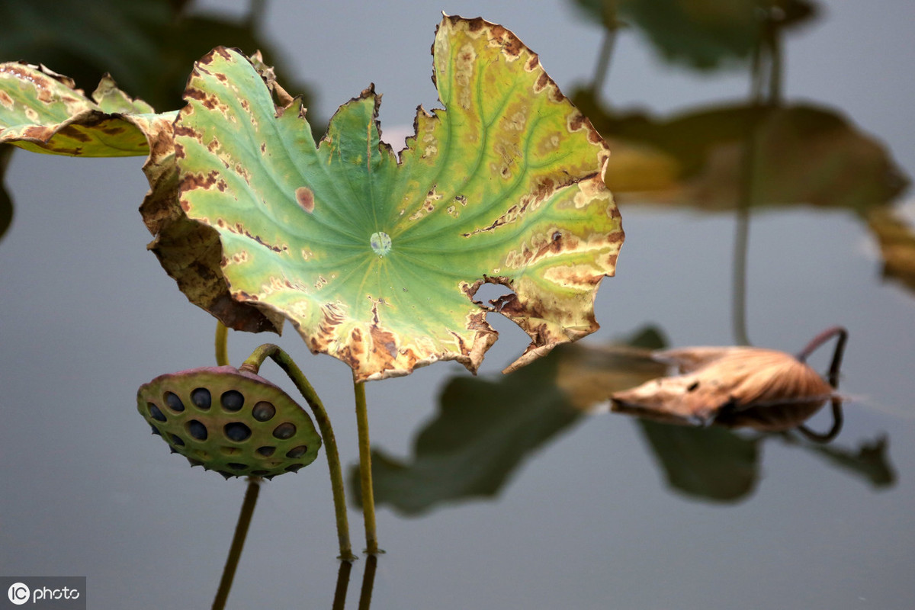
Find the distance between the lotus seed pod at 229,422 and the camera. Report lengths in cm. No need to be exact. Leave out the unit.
70
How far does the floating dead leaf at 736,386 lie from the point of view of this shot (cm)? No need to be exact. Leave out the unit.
103
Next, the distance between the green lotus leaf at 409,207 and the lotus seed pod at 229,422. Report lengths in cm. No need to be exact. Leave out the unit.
16
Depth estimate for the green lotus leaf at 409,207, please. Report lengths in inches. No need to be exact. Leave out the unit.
30
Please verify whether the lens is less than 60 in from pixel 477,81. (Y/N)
Y
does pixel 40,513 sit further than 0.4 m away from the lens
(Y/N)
Y
